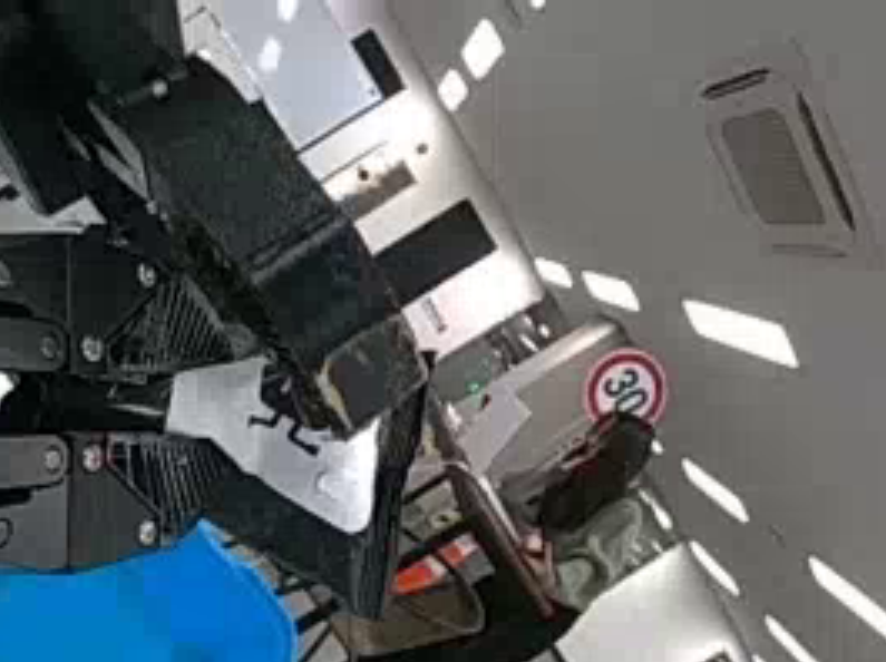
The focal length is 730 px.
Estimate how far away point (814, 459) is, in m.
4.18
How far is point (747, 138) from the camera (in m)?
3.11
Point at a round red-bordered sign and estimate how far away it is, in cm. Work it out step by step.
Position in the image: (626, 389)
Endpoints: (586, 386), (667, 386)
Size in pixels = 667 − 586 = 81 px
Real size ≈ 40.7 cm
Distance = focal length × real size / size in pixels = 730 × 40.7 / 81 = 366.8 cm
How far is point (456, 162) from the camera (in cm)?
719.2
